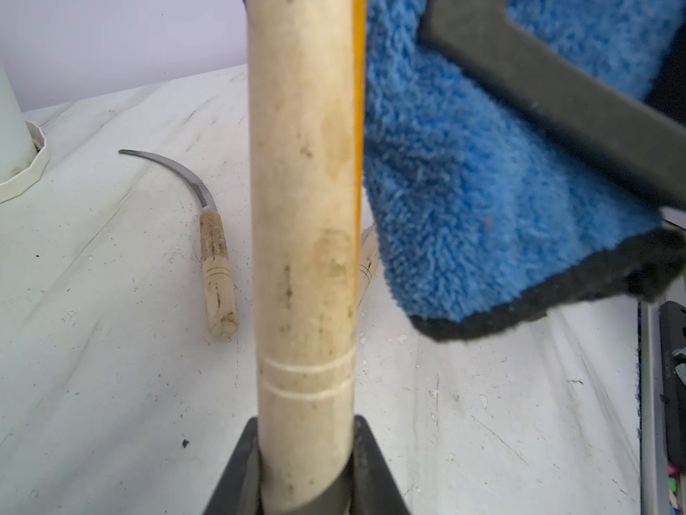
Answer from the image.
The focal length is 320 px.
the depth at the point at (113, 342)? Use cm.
About 21.8 cm from the camera.
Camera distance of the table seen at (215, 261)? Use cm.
I'd estimate 25.8 cm.
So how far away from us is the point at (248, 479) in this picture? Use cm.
Somewhere near 6.0 cm.
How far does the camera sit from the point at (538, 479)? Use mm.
It's 235 mm away.
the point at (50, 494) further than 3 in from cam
Yes.
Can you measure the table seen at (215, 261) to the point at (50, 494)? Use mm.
They're about 164 mm apart.
